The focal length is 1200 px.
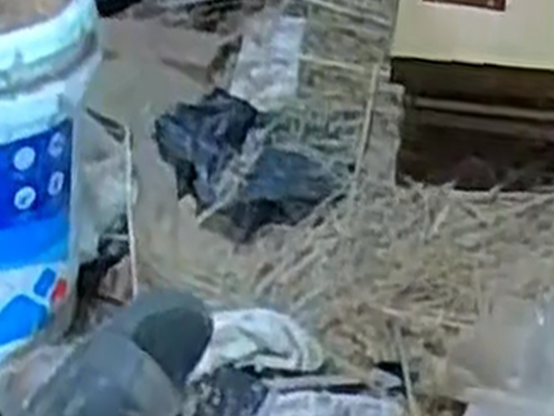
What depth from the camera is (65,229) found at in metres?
1.14

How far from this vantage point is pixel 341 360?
1.12 m

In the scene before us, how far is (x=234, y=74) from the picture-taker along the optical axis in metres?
1.57

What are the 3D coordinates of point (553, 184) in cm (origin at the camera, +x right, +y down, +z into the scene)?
(32.9, -2.7, 141.3)

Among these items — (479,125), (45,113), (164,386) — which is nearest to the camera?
(164,386)

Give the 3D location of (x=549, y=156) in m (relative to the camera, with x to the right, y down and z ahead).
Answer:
(0.321, -0.061, 1.398)

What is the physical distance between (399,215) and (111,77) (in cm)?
46.0

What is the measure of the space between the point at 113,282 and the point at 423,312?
337 millimetres

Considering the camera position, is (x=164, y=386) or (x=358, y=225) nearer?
(x=164, y=386)

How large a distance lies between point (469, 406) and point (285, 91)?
1.888ft

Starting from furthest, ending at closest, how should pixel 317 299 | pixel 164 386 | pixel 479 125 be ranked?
pixel 479 125 → pixel 317 299 → pixel 164 386

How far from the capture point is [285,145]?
139.1 cm

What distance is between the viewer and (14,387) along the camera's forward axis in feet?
3.50

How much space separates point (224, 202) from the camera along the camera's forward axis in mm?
1344

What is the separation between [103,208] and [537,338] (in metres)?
0.50

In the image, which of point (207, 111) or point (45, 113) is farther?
point (207, 111)

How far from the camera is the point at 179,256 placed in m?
1.30

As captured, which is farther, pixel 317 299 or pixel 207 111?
pixel 207 111

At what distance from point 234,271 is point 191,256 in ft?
0.16

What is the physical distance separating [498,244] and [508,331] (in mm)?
264

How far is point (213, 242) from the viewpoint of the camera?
1327 millimetres

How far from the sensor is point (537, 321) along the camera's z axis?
1046 mm

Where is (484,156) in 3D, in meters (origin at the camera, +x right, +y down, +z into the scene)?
(0.242, -0.061, 1.386)
